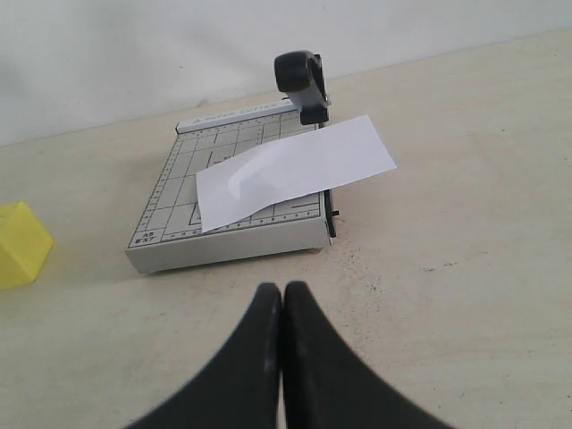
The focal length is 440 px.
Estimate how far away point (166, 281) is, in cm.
39.7
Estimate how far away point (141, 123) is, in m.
0.707
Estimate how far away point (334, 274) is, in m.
0.354
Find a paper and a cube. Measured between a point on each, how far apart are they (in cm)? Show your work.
Paper: at (340, 154), depth ≈ 39.6 cm
Cube: at (27, 243), depth ≈ 44.7 cm
Gap across the image ≈ 32.1 cm
Depth gap = 44.7 − 39.6 = 5.1 cm
Straight-line distance = √(gap across the image² + depth gap²) = √(32.1² + 5.1²) = 32.5 cm
